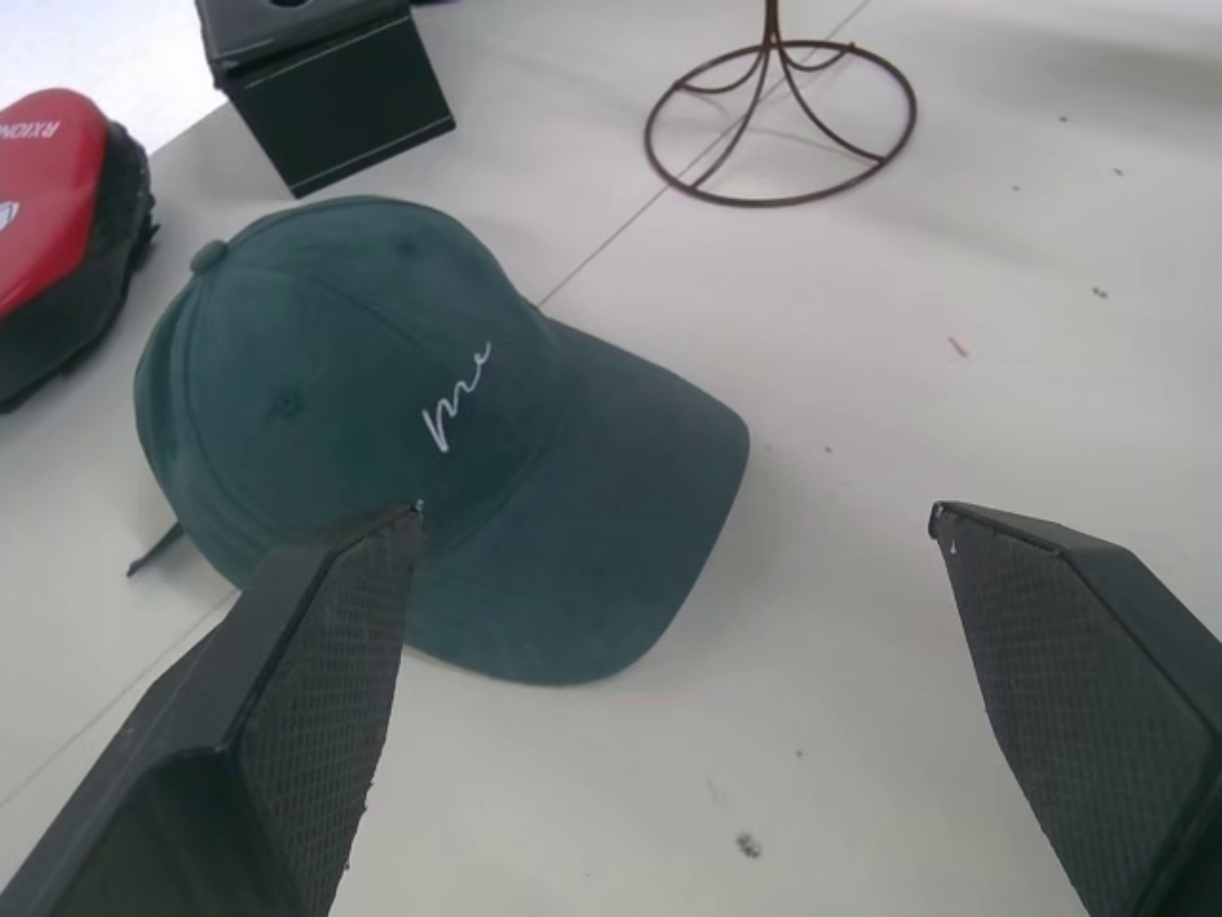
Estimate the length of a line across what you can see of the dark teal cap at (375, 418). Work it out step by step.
Real span ≈ 21.3 cm
Edge pixels: (172, 303), (685, 595)
Apparent span = √((685 - 172)² + (595 - 303)²) = 590 px
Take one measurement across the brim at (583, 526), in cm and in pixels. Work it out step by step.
Real span ≈ 14.0 cm
Edge pixels: (501, 677), (668, 372)
Apparent span = √((668 - 501)² + (677 - 372)²) = 348 px
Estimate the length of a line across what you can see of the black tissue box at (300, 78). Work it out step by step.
Real span ≈ 11.4 cm
Edge pixels: (236, 103), (417, 33)
Apparent span = √((417 - 236)² + (103 - 33)²) = 194 px
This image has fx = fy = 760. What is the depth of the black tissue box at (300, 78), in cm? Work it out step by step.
Depth = focal length · real span / apparent span = 760 · 11.4 / 194 = 44.7 cm
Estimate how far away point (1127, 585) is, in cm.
7.2
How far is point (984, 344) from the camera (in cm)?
31.9
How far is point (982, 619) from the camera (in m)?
0.091
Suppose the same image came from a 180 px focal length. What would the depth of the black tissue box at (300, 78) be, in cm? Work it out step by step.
Depth = focal length · real span / apparent span = 180 · 11.4 / 194 = 10.6 cm
